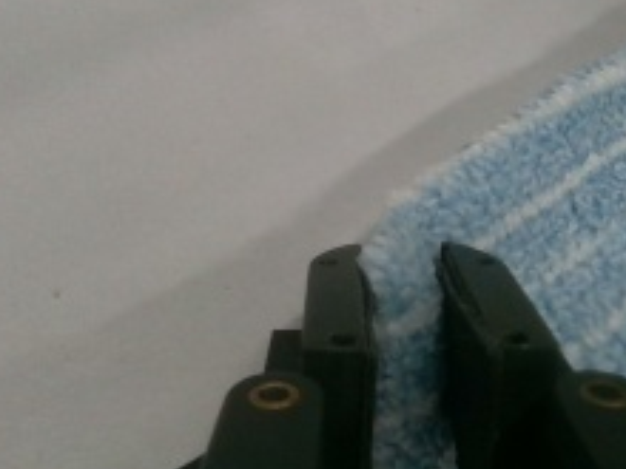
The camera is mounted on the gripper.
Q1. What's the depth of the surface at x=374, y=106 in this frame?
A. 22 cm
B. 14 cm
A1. B.

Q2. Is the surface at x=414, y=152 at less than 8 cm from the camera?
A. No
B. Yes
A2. A.

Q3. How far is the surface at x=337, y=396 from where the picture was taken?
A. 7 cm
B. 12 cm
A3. A.

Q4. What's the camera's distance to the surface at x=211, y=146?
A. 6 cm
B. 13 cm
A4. B.

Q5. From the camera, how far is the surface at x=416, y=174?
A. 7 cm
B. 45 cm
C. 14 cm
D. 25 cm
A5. C.

